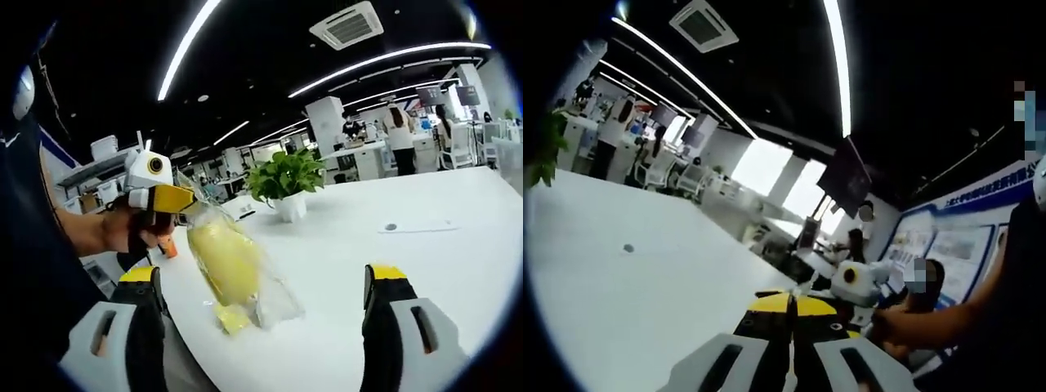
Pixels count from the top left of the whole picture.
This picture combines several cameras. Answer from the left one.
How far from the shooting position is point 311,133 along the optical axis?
18.732 feet

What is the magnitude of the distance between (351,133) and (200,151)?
193.66 inches

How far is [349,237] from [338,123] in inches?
214.73

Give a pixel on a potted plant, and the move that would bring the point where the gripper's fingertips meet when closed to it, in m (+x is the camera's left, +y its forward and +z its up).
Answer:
(286,184), offset (-0.083, 0.560, 0.091)

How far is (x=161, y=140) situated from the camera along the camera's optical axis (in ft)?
13.38

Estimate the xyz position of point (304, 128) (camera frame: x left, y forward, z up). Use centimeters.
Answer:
(-153.8, 583.2, 234.1)

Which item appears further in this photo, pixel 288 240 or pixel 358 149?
pixel 358 149

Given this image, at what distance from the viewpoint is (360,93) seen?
4819 mm

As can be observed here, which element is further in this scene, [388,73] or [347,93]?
[347,93]

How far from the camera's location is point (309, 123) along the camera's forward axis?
5.80 m

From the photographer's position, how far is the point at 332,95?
496.1 cm

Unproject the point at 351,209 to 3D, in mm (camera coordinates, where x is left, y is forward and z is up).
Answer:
(-376, 666, -75)

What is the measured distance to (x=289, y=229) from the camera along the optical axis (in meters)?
0.72

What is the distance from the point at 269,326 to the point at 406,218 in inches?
20.76

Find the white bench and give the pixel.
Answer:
[425,268]

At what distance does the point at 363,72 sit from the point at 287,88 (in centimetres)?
235.8

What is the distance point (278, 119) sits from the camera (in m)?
5.80

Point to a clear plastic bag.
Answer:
(237, 268)

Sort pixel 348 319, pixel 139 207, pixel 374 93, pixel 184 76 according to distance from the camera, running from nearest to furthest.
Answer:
1. pixel 139 207
2. pixel 348 319
3. pixel 184 76
4. pixel 374 93

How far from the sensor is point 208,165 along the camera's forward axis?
5936mm
